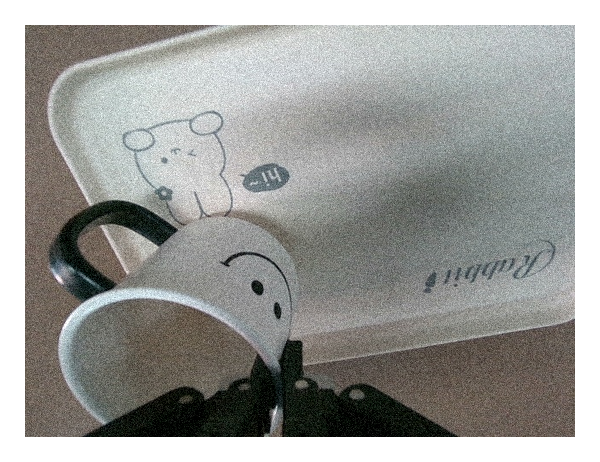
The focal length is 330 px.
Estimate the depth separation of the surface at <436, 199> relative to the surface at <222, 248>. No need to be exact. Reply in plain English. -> About 57 millimetres.
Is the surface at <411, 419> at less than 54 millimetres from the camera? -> no
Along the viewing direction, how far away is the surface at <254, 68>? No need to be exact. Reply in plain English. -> About 173 millimetres.
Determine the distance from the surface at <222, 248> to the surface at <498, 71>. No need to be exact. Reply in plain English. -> They're about 168 millimetres apart.
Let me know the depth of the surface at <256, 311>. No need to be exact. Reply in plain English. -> The camera is 127 millimetres from the surface at <256, 311>.
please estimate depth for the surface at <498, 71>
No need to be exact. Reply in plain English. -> The depth is 173 millimetres.
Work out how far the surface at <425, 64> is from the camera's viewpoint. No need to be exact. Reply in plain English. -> That's 172 millimetres.
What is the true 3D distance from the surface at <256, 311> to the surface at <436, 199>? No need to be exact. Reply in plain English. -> Around 136 millimetres.
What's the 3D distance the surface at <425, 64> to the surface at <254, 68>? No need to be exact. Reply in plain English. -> Looks like 90 millimetres.
